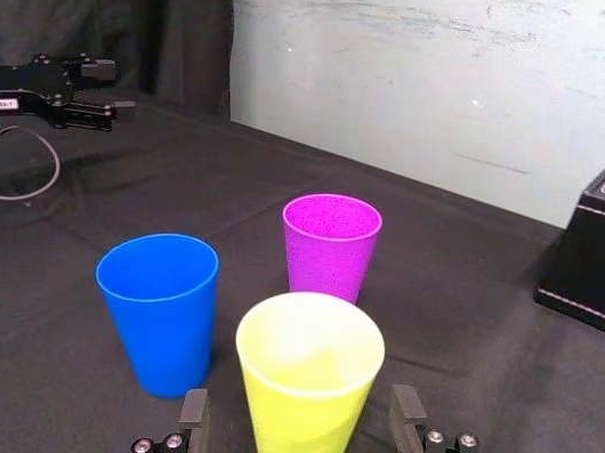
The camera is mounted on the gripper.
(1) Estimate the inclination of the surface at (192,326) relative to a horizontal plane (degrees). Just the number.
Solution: 83
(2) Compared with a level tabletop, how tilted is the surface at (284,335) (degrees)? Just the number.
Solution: 77
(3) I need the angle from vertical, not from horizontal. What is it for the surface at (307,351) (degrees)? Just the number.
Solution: 14
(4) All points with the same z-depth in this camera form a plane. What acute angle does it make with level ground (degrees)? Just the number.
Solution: 60
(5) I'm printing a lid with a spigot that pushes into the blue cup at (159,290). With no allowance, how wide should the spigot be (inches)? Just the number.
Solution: 2.4
